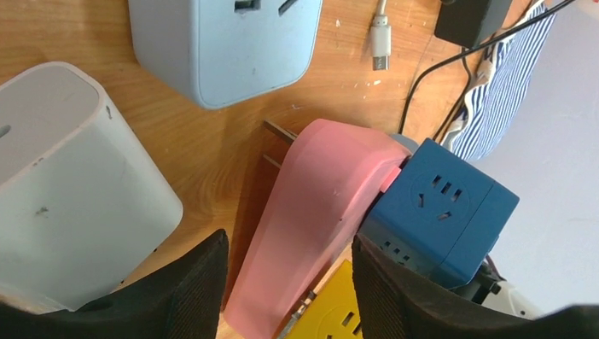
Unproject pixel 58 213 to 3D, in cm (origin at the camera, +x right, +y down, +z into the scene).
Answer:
(-4.6, 0.8, 6.8)

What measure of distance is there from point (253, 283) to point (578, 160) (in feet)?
2.46

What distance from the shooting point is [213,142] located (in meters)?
0.14

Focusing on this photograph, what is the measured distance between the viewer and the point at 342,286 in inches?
7.15

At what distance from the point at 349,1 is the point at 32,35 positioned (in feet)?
0.40

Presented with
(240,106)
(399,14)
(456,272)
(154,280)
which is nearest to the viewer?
(154,280)

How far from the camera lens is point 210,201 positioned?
0.490 ft

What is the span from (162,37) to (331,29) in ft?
0.31

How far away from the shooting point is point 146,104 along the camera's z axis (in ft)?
0.34

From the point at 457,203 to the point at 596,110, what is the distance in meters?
0.65

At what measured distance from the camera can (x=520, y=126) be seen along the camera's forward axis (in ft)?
2.40

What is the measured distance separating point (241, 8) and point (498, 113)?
0.59 metres

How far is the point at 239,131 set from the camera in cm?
14.3

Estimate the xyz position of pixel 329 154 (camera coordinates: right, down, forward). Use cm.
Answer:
(1.1, -0.5, 13.6)

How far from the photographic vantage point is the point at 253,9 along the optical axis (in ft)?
0.28

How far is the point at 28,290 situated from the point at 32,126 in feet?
0.11

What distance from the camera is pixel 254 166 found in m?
0.16

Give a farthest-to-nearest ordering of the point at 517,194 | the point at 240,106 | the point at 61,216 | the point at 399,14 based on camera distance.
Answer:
the point at 517,194 > the point at 399,14 > the point at 240,106 > the point at 61,216

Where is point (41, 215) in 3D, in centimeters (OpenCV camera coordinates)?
(-4.7, 0.8, 6.5)

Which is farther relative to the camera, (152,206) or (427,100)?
(427,100)

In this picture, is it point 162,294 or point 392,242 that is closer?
point 162,294

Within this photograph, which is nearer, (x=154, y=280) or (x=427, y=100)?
(x=154, y=280)

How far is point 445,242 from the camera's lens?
18.4 centimetres
